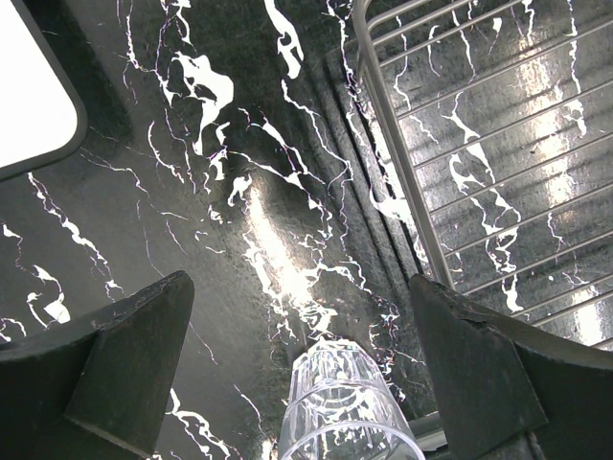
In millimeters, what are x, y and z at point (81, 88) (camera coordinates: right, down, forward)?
(-133, -85, 218)

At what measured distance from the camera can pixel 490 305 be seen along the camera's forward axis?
0.894 ft

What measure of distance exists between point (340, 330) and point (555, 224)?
167mm

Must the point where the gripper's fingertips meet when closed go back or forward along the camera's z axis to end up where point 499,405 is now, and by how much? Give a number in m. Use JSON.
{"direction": "back", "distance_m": 0.066}

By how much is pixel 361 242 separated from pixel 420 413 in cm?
15.7

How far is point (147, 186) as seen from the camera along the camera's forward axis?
0.775 ft

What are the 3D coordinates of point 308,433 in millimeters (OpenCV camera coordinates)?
(1, 103, 191)

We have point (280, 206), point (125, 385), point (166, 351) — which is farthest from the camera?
point (280, 206)

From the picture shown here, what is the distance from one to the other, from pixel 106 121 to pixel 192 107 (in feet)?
0.174

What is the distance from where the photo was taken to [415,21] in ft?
0.637

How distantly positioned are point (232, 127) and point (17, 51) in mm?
109

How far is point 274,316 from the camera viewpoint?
0.267 meters

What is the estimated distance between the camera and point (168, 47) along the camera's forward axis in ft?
0.699

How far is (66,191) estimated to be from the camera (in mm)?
235

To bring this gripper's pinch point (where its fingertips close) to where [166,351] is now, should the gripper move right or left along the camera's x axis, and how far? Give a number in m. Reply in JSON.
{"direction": "left", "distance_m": 0.044}

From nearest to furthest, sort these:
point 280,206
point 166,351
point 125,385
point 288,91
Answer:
point 125,385, point 166,351, point 288,91, point 280,206

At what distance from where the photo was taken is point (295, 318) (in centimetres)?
26.9

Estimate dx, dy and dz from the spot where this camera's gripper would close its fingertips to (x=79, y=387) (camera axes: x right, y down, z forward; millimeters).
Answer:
(-44, 12, -75)

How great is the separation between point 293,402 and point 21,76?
228mm

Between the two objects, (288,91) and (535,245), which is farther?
(535,245)

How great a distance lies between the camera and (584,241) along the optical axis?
25.0cm

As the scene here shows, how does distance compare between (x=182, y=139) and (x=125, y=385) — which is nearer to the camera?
(x=125, y=385)

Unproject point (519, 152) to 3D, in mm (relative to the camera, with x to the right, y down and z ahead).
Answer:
(137, -52, 239)

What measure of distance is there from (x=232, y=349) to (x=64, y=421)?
0.690 feet

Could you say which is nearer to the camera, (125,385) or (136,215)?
(125,385)

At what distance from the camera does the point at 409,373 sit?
0.288 meters

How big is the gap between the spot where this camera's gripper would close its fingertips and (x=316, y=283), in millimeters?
113
